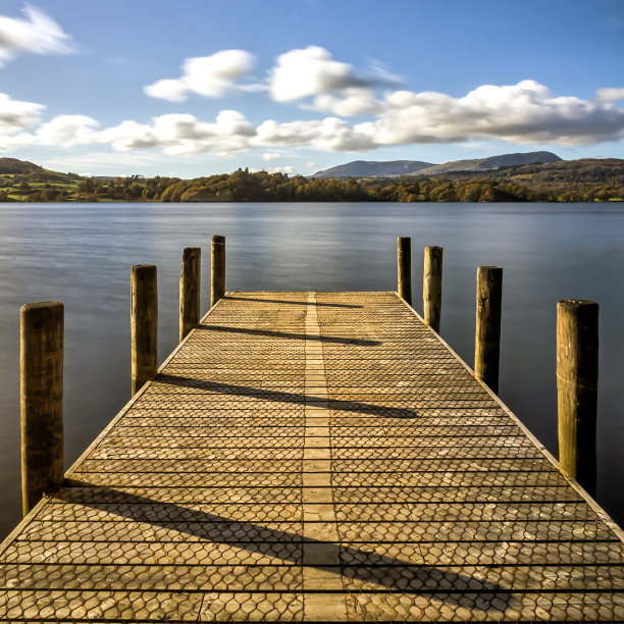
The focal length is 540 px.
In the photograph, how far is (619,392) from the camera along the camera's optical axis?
10.9 metres

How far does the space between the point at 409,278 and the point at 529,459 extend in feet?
24.4

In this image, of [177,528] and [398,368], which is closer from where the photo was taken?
[177,528]

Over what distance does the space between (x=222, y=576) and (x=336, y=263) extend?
27.6m

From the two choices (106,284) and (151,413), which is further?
(106,284)

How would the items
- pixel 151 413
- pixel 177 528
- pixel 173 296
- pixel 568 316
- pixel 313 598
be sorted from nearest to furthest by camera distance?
pixel 313 598 → pixel 177 528 → pixel 568 316 → pixel 151 413 → pixel 173 296

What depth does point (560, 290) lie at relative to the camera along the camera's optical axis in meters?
22.8

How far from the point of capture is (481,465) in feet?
14.9

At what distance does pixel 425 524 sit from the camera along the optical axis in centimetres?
369

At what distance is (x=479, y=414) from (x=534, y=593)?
2.68 meters

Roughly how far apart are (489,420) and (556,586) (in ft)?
8.06

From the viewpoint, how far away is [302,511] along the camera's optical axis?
383 centimetres

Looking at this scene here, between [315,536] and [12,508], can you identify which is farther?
[12,508]

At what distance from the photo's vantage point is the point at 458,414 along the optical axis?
562cm

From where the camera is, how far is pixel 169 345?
45.9ft

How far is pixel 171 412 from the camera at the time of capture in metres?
5.61

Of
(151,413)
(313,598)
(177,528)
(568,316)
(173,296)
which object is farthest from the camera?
(173,296)

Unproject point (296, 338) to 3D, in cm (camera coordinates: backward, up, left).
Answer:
(-864, -42, 26)

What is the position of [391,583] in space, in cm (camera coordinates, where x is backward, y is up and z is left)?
(-314, -159, -46)

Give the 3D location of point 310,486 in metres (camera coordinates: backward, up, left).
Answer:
(-4.18, -1.36, 0.01)

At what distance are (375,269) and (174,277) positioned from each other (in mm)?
10267

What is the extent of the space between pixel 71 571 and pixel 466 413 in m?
3.96

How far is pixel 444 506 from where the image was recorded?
12.9 feet
